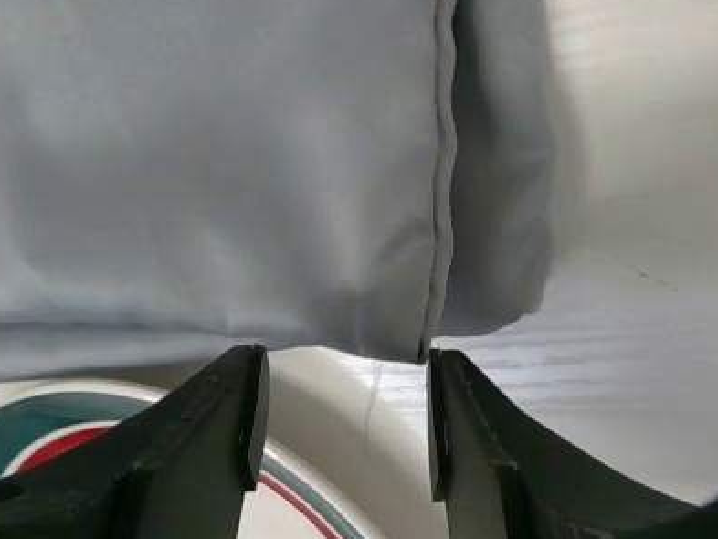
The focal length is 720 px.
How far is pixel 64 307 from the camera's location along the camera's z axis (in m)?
0.209

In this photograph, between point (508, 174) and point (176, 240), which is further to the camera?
point (176, 240)

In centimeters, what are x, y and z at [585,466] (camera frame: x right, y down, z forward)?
(2.7, 2.4, 8.5)

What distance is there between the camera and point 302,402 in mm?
214

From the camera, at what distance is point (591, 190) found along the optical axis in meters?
0.167

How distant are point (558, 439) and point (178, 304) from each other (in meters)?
0.126

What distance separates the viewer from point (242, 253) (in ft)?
0.607

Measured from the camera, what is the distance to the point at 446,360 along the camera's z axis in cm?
13.6

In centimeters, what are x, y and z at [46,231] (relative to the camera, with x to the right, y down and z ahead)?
(-9.0, -1.1, 20.7)

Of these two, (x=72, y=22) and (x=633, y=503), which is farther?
(x=72, y=22)

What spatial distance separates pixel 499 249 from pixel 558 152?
0.026m

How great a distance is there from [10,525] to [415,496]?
0.165 metres

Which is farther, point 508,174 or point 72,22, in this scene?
point 72,22

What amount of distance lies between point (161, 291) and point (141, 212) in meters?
0.022

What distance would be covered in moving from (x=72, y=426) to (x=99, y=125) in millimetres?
93

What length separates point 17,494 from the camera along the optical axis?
7.6cm

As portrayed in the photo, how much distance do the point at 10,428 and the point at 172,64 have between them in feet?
0.425

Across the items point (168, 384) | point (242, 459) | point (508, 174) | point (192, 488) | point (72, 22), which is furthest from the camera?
point (168, 384)

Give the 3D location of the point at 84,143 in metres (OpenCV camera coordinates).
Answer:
(-0.076, -0.035, 0.199)

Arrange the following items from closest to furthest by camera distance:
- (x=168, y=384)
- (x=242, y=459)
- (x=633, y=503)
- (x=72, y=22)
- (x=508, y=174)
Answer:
(x=633, y=503)
(x=242, y=459)
(x=508, y=174)
(x=72, y=22)
(x=168, y=384)

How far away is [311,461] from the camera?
8.67 inches

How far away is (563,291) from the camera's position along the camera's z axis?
0.580 ft

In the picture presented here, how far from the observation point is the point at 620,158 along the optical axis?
0.163m
